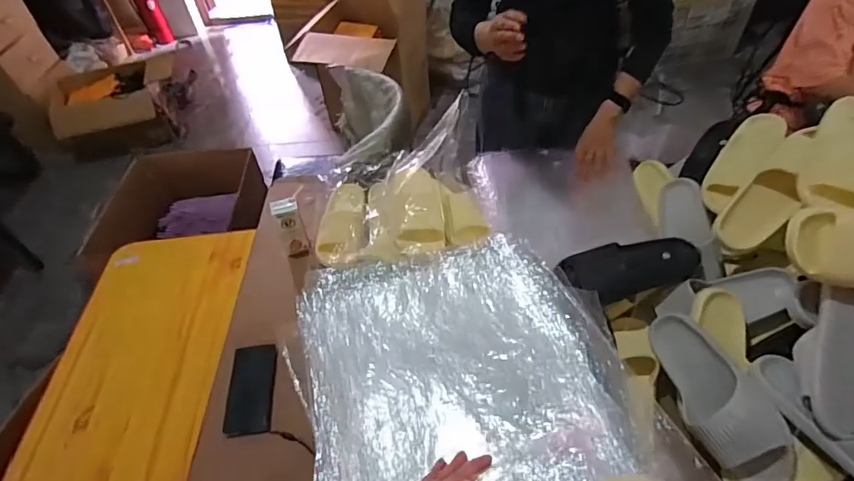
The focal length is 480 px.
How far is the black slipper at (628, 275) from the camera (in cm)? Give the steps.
Opposite edges: (571, 285), (695, 246)
Physical span across the view ≈ 24.1 cm
Span in the image = √((695 − 571)² + (285 − 246)²) = 130 px
Depth = focal length × physical span / span in the image = 480 × 24.1 / 130 = 89.0 cm
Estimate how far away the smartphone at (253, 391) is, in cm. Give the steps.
Opposite edges: (253, 345), (245, 436)
Physical span across the view ≈ 16.3 cm
Span in the image = √((253 − 245)² + (436 − 345)²) = 91 px
Depth = focal length × physical span / span in the image = 480 × 16.3 / 91 = 86.0 cm
